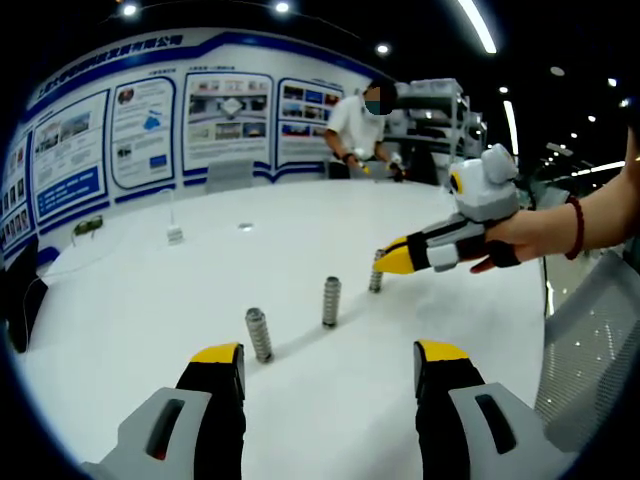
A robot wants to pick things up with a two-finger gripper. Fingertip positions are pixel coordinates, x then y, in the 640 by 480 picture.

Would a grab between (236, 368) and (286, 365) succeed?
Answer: No

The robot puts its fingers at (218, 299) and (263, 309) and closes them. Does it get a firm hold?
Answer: No

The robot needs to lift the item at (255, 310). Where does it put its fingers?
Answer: [[238, 343], [281, 334]]

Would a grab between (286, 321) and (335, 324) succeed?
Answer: No

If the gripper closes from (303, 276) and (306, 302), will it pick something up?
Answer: No

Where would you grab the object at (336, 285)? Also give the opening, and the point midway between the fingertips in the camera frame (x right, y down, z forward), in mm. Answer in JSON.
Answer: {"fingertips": [[309, 304], [353, 304]], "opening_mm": 44, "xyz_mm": [6, 59, 204]}

